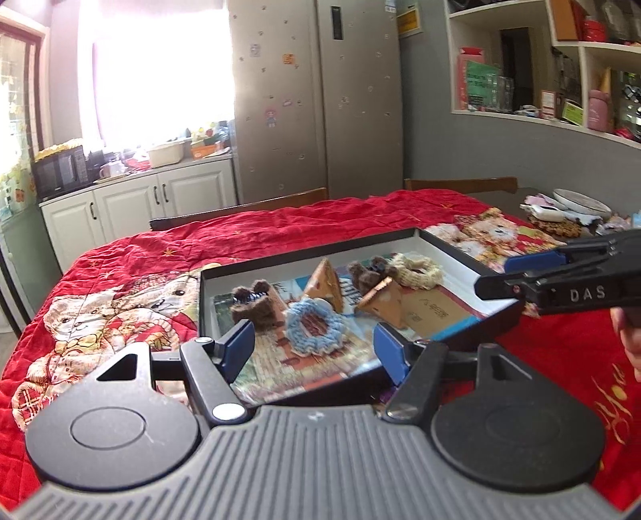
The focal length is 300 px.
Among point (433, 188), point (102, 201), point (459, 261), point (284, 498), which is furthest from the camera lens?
point (102, 201)

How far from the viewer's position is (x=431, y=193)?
0.70 m

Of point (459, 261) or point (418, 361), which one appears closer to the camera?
point (418, 361)

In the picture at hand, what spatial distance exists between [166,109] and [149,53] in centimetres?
49.6

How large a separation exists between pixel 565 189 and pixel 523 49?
84.28 inches

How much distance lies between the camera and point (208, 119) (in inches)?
69.07

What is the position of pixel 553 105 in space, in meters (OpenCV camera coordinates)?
(0.914, -0.579, 0.768)

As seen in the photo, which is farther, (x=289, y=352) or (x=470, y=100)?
(x=470, y=100)

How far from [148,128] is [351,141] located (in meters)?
1.46

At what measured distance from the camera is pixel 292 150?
4.547 feet

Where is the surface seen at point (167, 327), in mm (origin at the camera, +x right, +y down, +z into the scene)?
(-174, 85, 309)

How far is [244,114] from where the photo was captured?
1.24 m

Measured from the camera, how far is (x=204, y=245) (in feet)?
1.66

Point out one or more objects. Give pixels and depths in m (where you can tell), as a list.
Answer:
- blue crochet ring (315, 326)
- cream crochet ring (417, 270)
- shallow black box (309, 253): 0.390 m

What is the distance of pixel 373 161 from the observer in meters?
1.54

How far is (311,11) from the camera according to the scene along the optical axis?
43.54 inches

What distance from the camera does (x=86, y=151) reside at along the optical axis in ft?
4.36

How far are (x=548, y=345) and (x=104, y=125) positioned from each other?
8.246 ft
